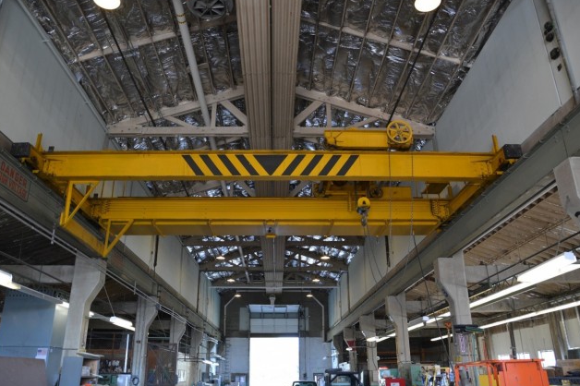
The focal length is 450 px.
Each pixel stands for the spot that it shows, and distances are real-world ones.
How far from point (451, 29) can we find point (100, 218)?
883cm

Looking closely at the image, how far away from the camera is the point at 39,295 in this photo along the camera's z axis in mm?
10421

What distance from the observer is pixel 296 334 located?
37.7 m

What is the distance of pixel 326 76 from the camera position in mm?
12212

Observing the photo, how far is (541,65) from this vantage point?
7.13m

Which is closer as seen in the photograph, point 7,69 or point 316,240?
point 7,69

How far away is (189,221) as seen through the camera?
10.1m

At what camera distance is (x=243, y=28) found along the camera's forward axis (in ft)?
27.4

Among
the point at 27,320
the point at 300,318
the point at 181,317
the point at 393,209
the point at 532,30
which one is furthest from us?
the point at 300,318

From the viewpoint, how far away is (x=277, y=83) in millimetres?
9747

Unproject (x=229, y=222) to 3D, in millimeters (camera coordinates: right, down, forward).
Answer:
(-1372, 660, 10191)

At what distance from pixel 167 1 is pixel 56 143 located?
3904 millimetres

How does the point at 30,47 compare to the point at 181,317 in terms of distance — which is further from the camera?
the point at 181,317

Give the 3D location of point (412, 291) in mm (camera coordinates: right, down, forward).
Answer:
(5326, 4281, 19565)

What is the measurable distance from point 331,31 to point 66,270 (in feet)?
31.0

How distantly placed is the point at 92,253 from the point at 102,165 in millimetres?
3771

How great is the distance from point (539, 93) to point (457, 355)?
604cm

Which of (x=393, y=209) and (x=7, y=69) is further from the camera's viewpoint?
(x=393, y=209)

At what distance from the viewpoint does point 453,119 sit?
35.9 ft

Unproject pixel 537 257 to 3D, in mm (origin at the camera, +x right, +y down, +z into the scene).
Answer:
(7283, 1892, 13261)

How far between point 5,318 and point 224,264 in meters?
17.4

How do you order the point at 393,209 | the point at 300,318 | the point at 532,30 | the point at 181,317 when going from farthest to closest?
the point at 300,318
the point at 181,317
the point at 393,209
the point at 532,30

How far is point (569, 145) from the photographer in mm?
6306
